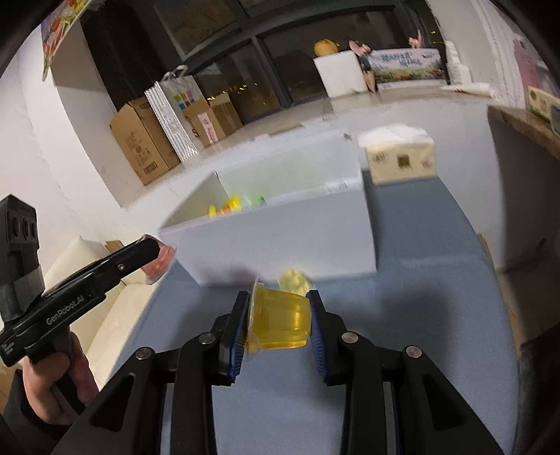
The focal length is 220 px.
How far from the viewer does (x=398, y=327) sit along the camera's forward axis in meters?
0.174

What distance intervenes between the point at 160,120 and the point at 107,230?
0.684 m

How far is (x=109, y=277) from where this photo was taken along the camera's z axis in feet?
0.383

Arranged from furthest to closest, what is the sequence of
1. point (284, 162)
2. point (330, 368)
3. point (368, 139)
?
point (284, 162) → point (368, 139) → point (330, 368)

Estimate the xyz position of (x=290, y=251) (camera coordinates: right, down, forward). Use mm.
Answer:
(16, 10, 238)

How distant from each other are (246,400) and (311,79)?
3.620 ft

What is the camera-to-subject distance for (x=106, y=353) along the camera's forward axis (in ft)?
2.174

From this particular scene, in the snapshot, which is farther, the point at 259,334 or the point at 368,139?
the point at 368,139

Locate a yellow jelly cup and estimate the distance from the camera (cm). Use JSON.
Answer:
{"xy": [281, 320], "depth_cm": 9.8}

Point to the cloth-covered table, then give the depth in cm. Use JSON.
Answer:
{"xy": [430, 245], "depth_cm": 22.3}

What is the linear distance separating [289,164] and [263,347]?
13.46 inches

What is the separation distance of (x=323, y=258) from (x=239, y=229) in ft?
0.321

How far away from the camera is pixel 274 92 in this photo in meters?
0.852

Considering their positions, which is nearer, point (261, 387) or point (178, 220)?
point (261, 387)

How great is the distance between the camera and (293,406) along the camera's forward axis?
0.514 ft

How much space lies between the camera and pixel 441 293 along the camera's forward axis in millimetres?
174

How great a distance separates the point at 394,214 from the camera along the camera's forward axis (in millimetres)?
290

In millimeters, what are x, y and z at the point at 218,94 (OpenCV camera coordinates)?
(-299, -765, 900)

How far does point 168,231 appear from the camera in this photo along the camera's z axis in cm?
27.0
